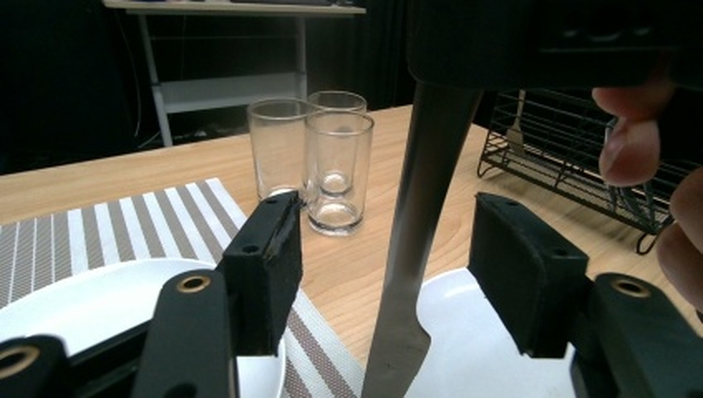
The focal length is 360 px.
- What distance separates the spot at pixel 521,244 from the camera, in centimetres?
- 8.5 cm
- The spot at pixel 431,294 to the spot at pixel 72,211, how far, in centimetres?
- 35.7 cm
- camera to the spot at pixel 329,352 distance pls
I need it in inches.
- 10.6 in
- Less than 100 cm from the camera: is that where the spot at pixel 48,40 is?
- no
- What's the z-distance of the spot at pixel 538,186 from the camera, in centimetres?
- 53.5 cm
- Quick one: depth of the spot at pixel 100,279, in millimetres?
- 272 mm
